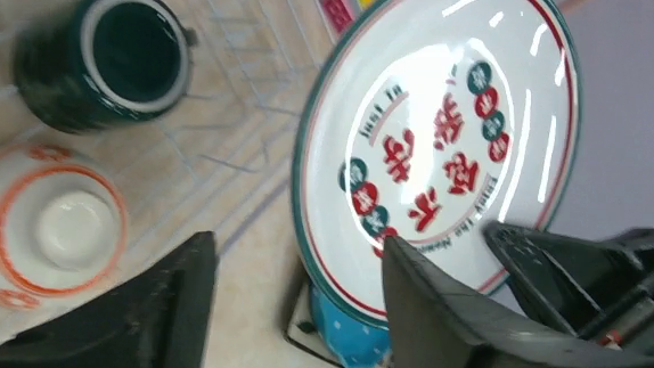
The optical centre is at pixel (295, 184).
what's the x/y/z offset of the dark green mug from the fingertips in centimeters? camera axes: x right, y down, z forward
(-10.9, -9.0, 12.7)
